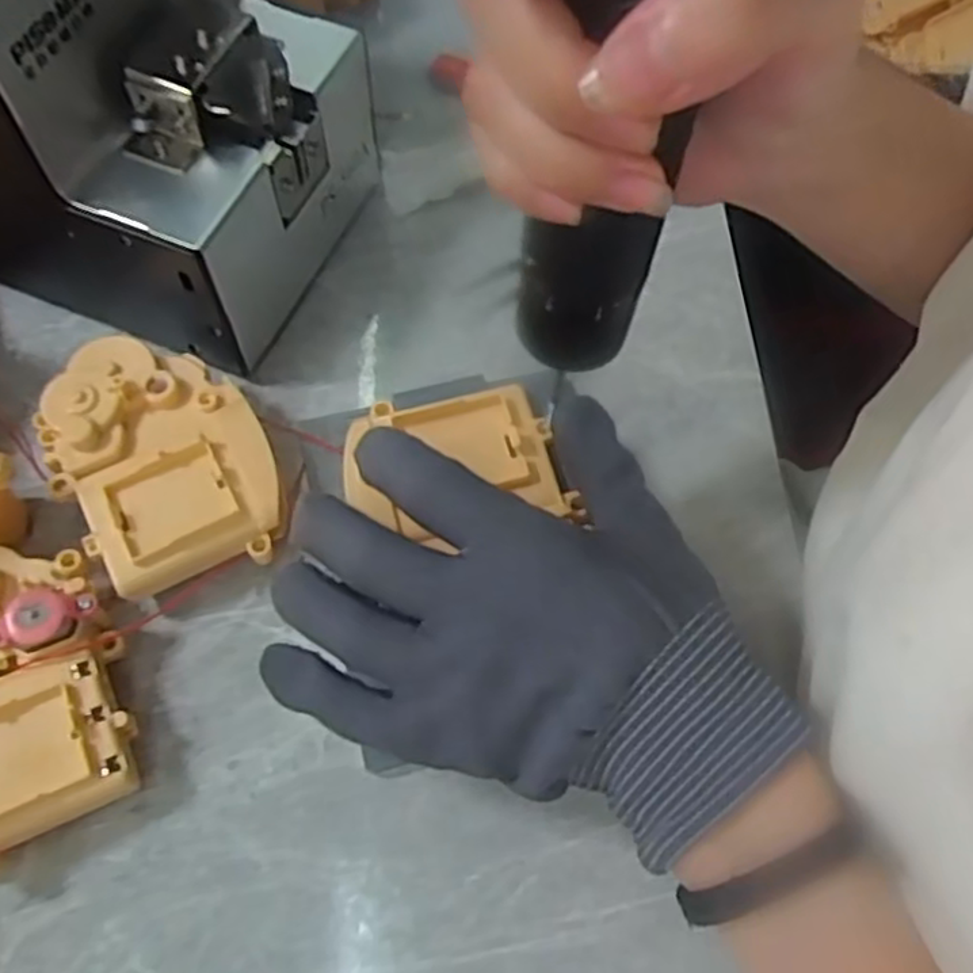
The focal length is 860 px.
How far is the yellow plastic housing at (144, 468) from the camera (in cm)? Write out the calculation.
Opposite edges: (109, 336), (184, 582)
Real span ≈ 9.8 cm
Apparent span = √((184 - 109)² + (582 - 336)²) = 257 px
Distance = focal length × real span / apparent span = 860 × 9.8 / 257 = 32.8 cm
